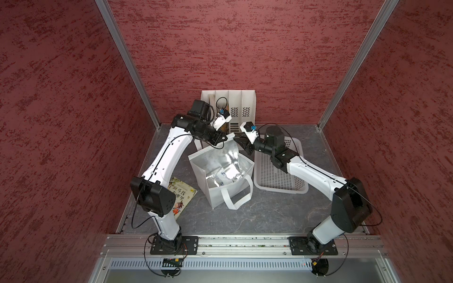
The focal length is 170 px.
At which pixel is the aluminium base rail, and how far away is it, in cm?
(224, 259), 74.8 cm
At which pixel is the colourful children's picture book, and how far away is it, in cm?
(184, 193), 90.3 cm
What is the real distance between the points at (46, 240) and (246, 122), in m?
0.741
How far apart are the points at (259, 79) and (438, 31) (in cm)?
67.2
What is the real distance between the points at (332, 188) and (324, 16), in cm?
74.8
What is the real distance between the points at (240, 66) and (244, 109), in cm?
30.0
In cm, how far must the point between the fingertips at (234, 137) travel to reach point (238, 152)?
7.1
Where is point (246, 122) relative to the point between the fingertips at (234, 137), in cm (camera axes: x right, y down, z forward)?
4.5, -5.6, -10.8
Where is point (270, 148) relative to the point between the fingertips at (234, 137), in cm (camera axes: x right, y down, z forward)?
14.1, 4.6, -10.8
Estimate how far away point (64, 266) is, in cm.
57.6
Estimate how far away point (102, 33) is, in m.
0.738
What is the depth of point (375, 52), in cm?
80.4
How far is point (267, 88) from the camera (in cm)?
104.2
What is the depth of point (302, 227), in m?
0.809
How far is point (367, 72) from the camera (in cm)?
85.9
